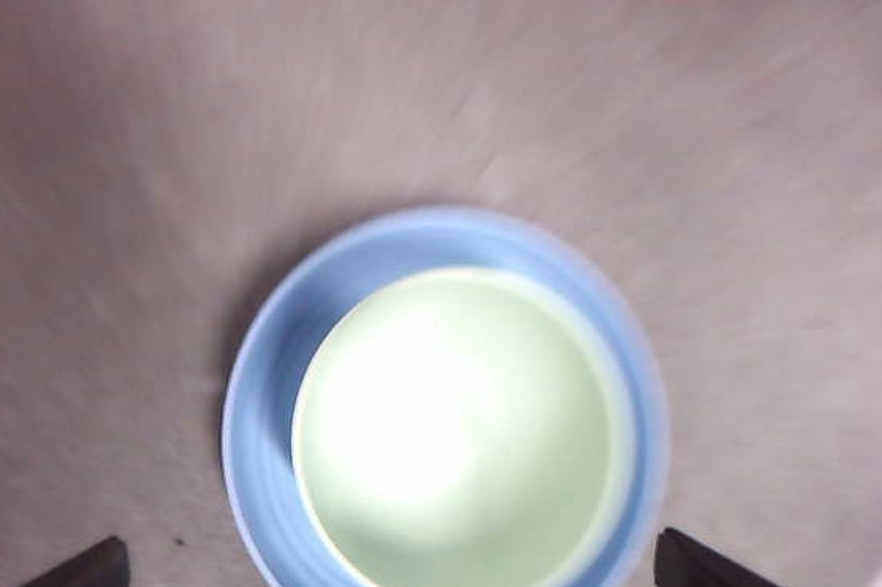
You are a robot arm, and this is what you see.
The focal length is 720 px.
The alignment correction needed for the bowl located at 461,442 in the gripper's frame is 3 centimeters right and 8 centimeters down.
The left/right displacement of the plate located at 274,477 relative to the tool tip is 5 centimeters left.
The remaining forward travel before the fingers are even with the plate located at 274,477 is 18 centimeters.
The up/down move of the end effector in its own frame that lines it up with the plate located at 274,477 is 8 centimeters down.
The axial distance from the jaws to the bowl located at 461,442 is 20 centimeters.
